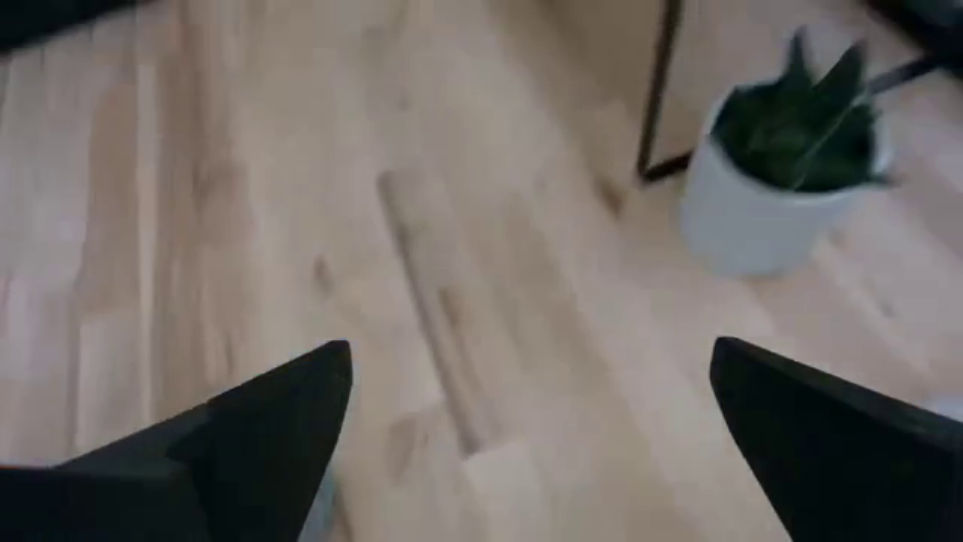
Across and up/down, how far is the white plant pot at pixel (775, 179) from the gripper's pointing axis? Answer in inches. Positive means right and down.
[4.4, -0.8]

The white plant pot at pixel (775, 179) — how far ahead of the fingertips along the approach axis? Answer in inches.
4.2

